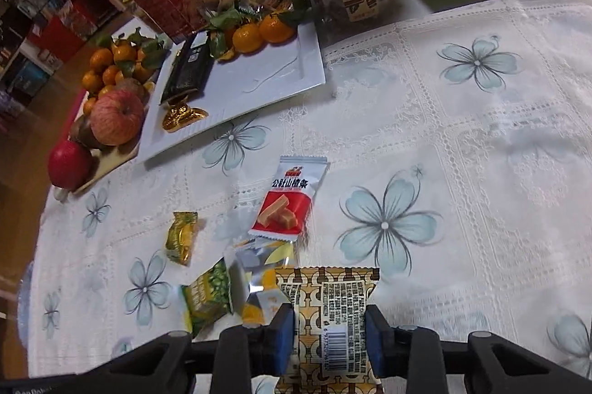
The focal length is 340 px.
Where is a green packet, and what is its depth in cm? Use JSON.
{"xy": [205, 297], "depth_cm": 24.8}
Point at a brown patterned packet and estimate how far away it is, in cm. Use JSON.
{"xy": [329, 369], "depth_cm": 13.5}
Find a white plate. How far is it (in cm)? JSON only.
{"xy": [250, 82], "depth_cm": 35.3}
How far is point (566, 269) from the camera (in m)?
0.191
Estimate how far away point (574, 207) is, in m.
0.201
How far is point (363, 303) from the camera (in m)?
0.144
